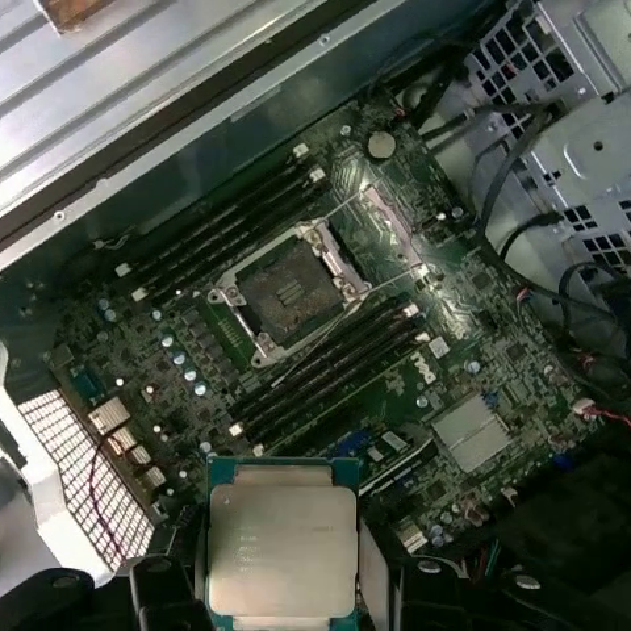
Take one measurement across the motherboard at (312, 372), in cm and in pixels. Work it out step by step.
Actual size ≈ 29.4 cm
Edges: (204, 197), (420, 548)
Size in the image = √((420 - 204)² + (548 - 197)²) = 412 px
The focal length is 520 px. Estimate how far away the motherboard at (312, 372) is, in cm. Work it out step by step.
Distance = focal length × actual size / size in the image = 520 × 29.4 / 412 = 37.1 cm
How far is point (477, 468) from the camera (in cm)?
38.5
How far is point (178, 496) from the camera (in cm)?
37.3
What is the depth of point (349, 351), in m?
0.375
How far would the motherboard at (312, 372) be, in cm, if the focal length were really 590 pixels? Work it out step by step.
Distance = focal length × actual size / size in the image = 590 × 29.4 / 412 = 42.1 cm
